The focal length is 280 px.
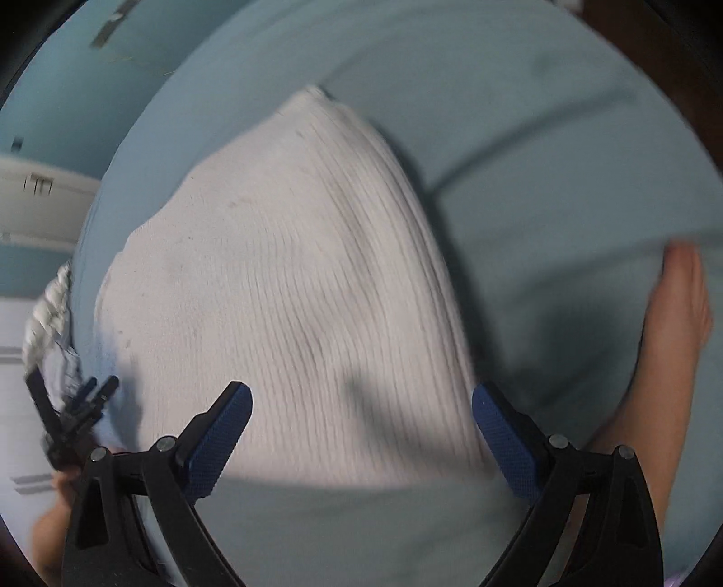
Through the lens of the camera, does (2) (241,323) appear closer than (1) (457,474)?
No

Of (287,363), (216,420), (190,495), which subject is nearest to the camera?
(190,495)

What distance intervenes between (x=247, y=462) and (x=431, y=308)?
0.16 meters

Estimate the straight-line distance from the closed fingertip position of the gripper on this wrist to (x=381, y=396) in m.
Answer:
0.01

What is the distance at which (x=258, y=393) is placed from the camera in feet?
0.53

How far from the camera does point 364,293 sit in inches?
5.51

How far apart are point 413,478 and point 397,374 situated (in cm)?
5.8

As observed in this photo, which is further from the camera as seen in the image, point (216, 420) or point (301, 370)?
point (301, 370)

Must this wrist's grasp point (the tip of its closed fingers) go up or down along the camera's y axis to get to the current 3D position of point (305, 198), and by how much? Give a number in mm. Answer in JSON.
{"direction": "up", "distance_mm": 101}

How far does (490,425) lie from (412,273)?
76mm

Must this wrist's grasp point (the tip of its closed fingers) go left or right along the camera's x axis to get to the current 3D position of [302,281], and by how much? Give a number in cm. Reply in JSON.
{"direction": "left", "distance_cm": 3.5}

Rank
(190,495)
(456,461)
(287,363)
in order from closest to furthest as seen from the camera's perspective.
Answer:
(190,495)
(456,461)
(287,363)

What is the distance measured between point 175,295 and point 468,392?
257 mm

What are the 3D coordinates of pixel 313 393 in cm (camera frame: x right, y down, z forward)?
(-2.6, 5.1, 14.7)

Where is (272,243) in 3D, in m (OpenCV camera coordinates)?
(-0.058, -0.039, 0.174)

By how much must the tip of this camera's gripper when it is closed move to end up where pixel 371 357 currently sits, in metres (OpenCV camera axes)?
(0.005, -0.009, 0.005)

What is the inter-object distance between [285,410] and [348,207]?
123 millimetres

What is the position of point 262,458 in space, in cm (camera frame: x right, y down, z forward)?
(-6.5, 10.5, 15.6)

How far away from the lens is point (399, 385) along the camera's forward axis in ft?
0.41

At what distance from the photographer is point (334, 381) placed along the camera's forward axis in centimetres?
14.3

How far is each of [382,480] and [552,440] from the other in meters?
0.09

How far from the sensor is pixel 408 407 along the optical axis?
0.12 m

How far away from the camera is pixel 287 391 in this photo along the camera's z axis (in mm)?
154

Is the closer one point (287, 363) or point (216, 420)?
point (216, 420)

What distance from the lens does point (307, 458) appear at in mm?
144

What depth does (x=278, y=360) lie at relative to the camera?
15.8cm

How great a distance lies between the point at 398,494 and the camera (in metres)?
0.13
